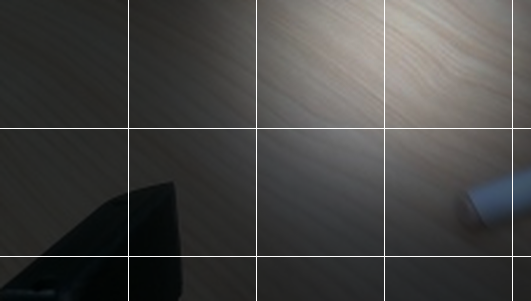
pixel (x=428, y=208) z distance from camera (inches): 6
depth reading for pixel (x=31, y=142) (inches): 8
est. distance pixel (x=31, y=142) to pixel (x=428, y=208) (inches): 6
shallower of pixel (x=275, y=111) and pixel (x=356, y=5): pixel (x=275, y=111)
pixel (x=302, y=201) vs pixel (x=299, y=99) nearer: pixel (x=302, y=201)
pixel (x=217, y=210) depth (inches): 7
